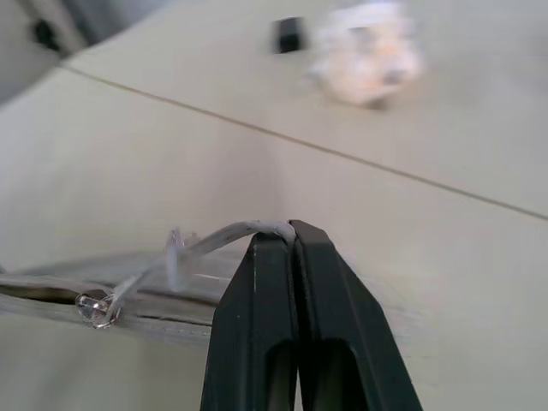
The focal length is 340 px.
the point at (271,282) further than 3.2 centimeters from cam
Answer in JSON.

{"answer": true}

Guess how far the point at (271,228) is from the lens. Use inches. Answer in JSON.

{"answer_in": 3.4}

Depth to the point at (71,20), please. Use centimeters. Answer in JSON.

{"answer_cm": 92.5}

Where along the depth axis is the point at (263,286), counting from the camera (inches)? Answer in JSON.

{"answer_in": 2.6}

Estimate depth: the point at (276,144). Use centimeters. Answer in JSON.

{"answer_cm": 31.9}

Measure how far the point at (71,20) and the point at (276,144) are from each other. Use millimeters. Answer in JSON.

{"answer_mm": 942}

